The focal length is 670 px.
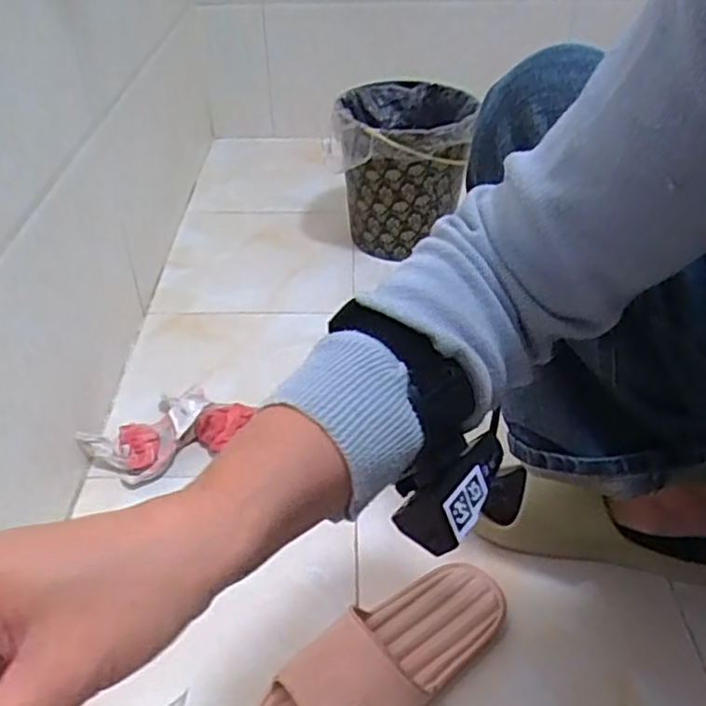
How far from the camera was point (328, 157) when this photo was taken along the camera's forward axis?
107.5cm

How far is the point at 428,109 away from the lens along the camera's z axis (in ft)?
3.730

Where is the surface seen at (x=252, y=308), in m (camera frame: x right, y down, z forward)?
(-0.153, -0.068, 1.024)

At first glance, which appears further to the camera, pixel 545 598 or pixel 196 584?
pixel 545 598

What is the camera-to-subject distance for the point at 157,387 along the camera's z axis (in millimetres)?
867

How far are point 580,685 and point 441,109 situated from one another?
2.808ft

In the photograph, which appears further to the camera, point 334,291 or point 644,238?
point 334,291

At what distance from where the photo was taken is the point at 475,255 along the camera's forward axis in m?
0.339

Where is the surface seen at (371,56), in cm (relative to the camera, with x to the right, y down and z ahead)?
(3.8, -62.6, 141.5)

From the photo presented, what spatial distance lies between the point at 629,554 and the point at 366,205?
2.143ft

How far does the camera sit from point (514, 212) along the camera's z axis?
0.321 meters

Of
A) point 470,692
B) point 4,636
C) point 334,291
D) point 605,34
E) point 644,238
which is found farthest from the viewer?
point 605,34

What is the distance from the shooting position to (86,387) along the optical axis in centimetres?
78.7

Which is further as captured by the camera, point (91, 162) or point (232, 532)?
point (91, 162)

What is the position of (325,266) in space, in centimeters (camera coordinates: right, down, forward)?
(-4.5, -14.2, 110.6)

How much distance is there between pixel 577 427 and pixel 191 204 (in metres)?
0.924

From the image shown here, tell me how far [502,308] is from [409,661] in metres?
0.375

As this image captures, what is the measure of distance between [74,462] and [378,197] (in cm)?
59.3

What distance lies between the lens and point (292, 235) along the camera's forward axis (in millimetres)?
1196

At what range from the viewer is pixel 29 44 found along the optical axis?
667 millimetres

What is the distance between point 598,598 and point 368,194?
680 mm

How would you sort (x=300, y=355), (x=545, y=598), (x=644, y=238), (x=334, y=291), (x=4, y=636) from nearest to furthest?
1. (x=4, y=636)
2. (x=644, y=238)
3. (x=545, y=598)
4. (x=300, y=355)
5. (x=334, y=291)

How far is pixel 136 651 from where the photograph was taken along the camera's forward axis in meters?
0.212
